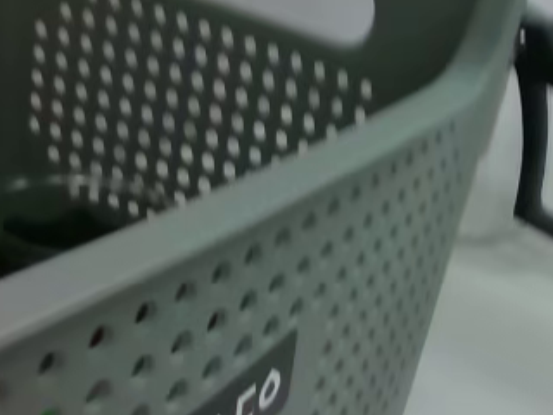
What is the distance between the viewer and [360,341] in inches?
10.50

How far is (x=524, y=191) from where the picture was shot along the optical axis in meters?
0.529

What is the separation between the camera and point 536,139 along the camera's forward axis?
1.709 feet

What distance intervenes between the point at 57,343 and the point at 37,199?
0.285 metres

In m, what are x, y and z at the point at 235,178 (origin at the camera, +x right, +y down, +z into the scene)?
(-0.016, -0.011, 0.408)

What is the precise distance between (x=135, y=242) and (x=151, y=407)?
0.038 metres

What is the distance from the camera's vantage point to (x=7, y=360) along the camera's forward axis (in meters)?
0.143

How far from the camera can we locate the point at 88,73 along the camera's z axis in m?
0.426

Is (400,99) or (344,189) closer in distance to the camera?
(344,189)

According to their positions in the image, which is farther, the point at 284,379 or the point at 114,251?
the point at 284,379

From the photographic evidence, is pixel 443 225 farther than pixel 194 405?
Yes

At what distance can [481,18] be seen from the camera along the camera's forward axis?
258mm

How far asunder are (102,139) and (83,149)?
11 mm

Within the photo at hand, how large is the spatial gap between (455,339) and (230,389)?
0.879ft

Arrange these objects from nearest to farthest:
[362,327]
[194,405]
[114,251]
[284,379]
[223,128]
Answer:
[114,251] < [194,405] < [284,379] < [362,327] < [223,128]

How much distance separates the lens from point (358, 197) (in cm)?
22.8

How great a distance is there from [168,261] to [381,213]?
0.332 feet

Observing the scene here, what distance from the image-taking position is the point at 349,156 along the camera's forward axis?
0.662ft

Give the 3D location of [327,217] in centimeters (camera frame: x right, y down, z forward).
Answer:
(1.0, 0.2, 21.5)

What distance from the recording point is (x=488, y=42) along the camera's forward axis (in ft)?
0.843

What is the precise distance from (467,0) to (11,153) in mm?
207

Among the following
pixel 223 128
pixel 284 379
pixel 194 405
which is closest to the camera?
pixel 194 405

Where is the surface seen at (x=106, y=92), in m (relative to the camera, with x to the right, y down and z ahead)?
(-0.067, -0.045, 0.425)
